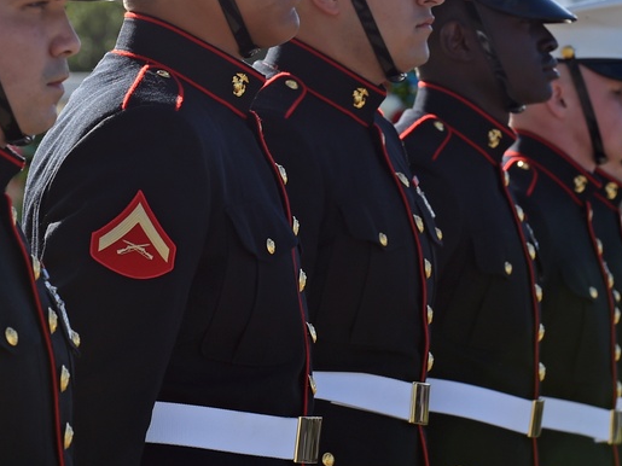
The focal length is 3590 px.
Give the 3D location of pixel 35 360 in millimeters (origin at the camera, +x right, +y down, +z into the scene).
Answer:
(-421, 195, 5481)

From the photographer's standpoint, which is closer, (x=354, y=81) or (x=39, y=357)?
(x=39, y=357)

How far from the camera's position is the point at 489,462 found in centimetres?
891

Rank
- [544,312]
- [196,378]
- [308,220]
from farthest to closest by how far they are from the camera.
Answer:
[544,312]
[308,220]
[196,378]

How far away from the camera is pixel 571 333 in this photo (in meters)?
9.96

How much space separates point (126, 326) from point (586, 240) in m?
4.35

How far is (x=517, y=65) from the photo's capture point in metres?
9.67

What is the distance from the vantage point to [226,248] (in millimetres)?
6602

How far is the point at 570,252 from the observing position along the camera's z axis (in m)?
10.2

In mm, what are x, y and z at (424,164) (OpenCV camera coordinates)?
(294, -177, 9286)

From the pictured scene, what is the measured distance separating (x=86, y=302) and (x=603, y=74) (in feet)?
16.5

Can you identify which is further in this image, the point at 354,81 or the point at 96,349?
the point at 354,81

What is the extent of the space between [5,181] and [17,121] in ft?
0.35

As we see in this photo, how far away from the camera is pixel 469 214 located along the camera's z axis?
911cm

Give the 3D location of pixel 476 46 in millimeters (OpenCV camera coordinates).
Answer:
(448, -505, 9714)

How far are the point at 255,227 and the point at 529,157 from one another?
406 centimetres

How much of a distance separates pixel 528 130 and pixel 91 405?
4783 millimetres

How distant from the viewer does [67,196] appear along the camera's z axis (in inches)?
254

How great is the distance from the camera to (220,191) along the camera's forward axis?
21.7 ft

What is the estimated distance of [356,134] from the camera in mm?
8252

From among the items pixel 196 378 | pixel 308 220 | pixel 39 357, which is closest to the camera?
pixel 39 357

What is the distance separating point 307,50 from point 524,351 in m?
1.12
